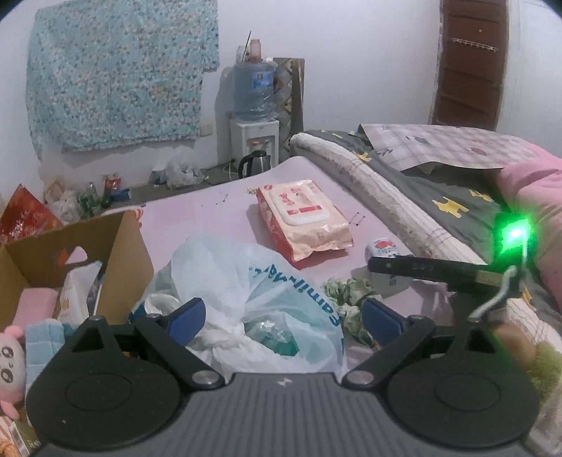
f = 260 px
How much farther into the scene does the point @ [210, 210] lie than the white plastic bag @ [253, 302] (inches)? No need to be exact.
12 inches.
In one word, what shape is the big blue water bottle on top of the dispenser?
Cylindrical
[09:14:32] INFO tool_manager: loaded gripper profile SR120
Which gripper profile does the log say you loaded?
SR120
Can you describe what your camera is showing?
A cluttered room with a pink floor, plastic bags, a cardboard box of soft toys and other items, a water dispenser by the wall and a bed on the right, with black gripper parts at the bottom edge.
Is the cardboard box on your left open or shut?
The cardboard box is open.
